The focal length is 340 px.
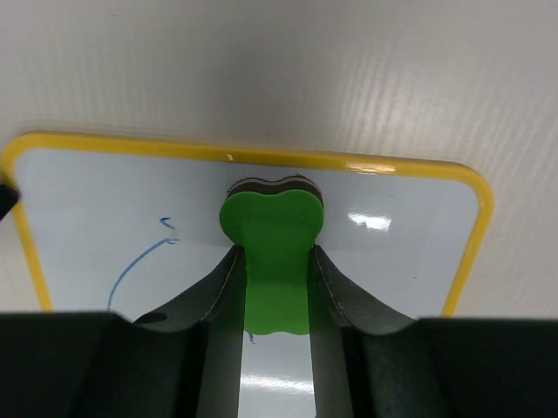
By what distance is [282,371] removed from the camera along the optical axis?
19.5 centimetres

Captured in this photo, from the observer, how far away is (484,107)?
5.12 inches

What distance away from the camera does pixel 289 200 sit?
12.8 cm

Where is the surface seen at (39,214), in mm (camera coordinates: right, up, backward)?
(-111, 0, -155)

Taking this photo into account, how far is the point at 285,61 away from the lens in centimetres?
12.5

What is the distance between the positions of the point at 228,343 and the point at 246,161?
0.076 m

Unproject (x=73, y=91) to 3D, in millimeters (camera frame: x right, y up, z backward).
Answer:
(-81, 48, -132)

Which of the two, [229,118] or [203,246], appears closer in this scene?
[229,118]

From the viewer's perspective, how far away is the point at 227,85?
129 mm

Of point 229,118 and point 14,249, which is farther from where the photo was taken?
point 14,249

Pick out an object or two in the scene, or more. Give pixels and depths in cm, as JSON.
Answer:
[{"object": "green eraser", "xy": [272, 252], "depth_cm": 13.8}]

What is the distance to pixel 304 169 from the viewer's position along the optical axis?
0.468ft

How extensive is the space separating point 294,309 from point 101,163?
0.104 meters

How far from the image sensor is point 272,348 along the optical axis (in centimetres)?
18.7

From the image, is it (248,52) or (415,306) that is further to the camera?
(415,306)

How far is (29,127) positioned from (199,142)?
2.76 inches

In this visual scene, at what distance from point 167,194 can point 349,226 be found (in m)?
0.082

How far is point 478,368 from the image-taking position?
0.100 ft
